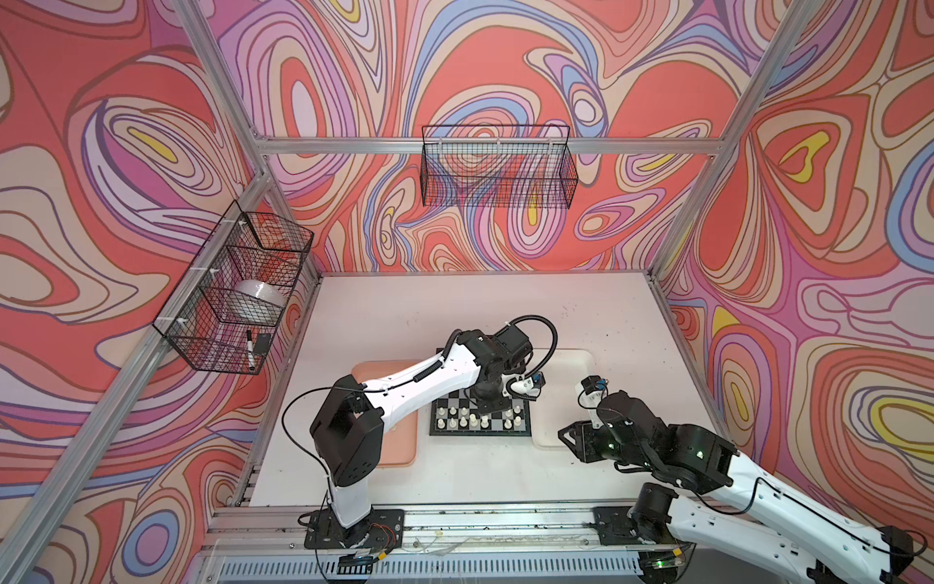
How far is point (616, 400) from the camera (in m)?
0.562
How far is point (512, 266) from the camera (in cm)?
126.9
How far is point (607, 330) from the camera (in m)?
1.098
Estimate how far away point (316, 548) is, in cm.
71.8
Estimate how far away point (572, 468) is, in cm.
83.5
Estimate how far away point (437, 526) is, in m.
0.762
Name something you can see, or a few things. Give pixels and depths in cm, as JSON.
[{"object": "white roll in basket", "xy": [256, 301], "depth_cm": 71.1}]
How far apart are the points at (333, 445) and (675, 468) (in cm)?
46.8
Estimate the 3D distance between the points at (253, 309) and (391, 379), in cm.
41.8
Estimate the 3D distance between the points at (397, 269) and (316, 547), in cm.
82.3
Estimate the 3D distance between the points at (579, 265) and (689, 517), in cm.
83.4
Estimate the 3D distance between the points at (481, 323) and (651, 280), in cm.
65.3
